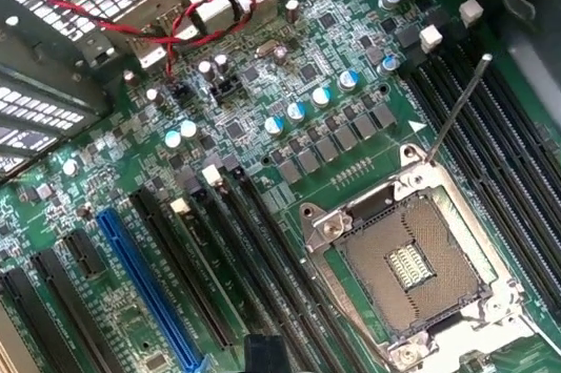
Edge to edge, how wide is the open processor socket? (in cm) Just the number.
7.7
